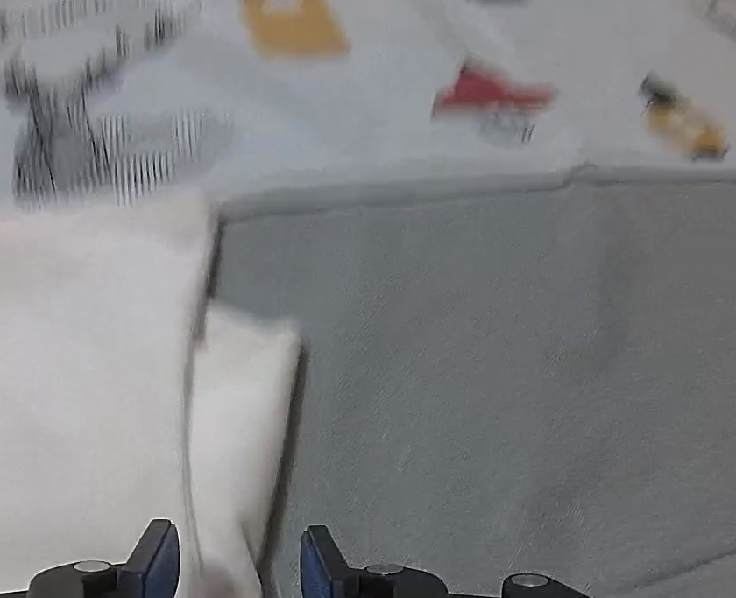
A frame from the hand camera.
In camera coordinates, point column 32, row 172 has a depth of 307 mm.
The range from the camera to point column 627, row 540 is 214 mm.
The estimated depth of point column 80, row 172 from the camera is 308 mm.
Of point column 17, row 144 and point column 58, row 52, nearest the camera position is point column 17, row 144.
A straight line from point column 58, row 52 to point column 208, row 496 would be 327 mm long.
